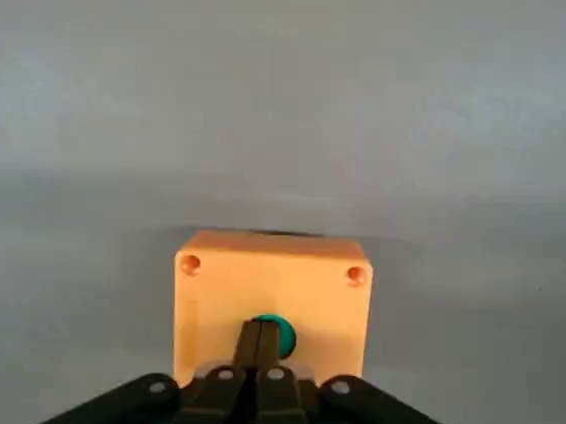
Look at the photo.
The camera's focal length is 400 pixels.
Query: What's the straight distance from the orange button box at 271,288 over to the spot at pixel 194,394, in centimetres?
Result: Just about 6.9 centimetres.
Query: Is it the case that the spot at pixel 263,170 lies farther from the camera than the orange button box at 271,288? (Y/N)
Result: Y.
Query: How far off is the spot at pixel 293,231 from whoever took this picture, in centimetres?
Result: I'd estimate 22.9 centimetres.
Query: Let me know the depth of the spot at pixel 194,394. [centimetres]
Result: 10.2 centimetres.
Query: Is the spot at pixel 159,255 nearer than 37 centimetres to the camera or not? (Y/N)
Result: Y.
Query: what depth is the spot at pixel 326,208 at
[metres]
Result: 0.227 metres, roughly.
